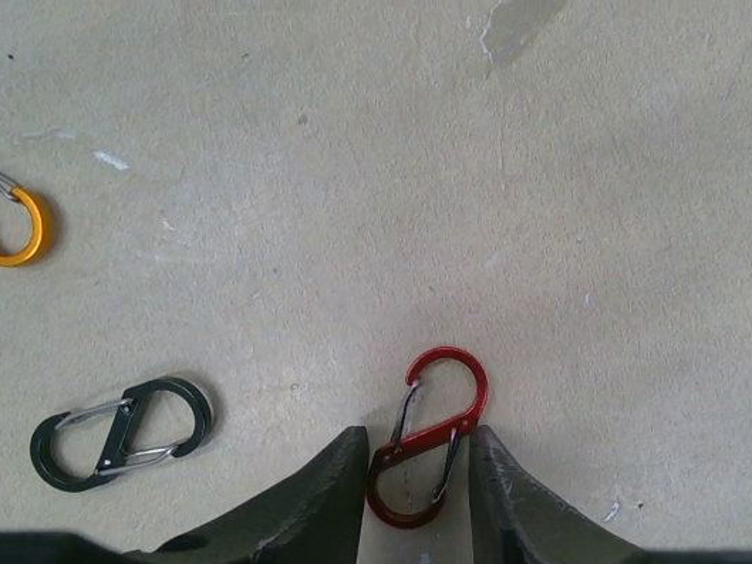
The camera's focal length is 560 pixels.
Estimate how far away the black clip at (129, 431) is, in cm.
15.5
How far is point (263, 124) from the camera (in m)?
0.147
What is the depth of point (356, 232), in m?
0.149
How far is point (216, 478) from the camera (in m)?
0.154
